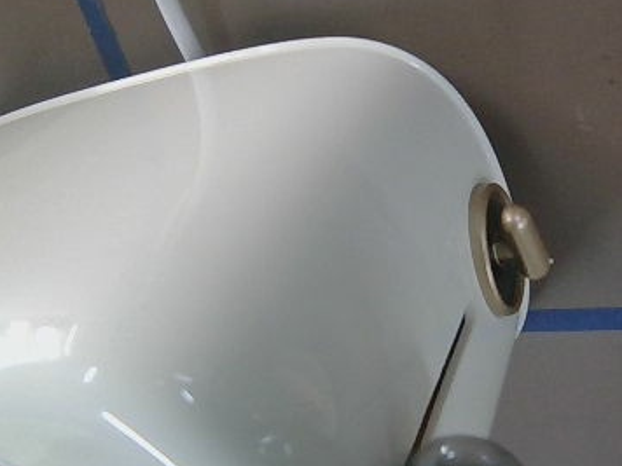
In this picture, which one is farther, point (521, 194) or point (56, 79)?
point (56, 79)

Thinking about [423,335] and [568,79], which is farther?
[568,79]

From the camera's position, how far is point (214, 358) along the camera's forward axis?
146mm

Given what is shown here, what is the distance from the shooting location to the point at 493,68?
0.25 meters

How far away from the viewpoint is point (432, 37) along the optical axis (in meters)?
0.25

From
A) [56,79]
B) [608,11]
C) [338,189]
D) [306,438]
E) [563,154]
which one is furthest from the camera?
[56,79]

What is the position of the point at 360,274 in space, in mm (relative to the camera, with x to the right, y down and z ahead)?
(11, 9, 177)

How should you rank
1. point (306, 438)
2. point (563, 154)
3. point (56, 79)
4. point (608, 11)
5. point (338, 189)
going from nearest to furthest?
point (306, 438), point (338, 189), point (608, 11), point (563, 154), point (56, 79)

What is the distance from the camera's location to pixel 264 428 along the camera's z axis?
0.477 ft

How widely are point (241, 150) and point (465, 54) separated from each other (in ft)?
0.31

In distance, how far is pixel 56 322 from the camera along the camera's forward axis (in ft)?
0.49

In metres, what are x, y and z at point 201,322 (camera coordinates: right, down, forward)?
(-0.020, 0.016, 0.149)

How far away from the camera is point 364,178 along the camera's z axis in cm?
19.5

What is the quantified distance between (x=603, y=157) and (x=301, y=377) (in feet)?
0.47

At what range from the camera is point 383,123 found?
0.695 feet

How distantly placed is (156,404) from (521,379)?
0.20 m

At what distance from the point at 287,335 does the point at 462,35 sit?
13.2 centimetres

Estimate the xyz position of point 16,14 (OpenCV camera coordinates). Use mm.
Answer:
(-107, -80, 307)

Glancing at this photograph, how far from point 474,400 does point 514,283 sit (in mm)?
46

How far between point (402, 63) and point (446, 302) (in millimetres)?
76

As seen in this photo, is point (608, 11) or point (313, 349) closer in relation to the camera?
point (313, 349)

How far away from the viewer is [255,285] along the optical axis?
0.16 metres

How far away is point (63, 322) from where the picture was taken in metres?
0.15
